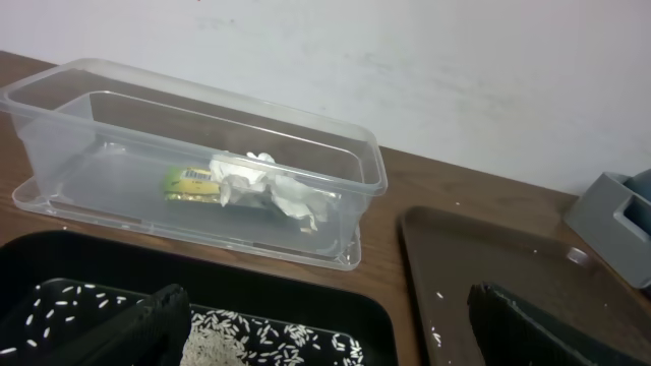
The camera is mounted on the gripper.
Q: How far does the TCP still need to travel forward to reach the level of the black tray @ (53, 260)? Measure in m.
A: 0.120
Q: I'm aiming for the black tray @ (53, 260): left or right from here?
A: left
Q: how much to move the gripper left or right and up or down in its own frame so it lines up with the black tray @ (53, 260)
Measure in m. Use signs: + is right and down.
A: -0.201, 0.085
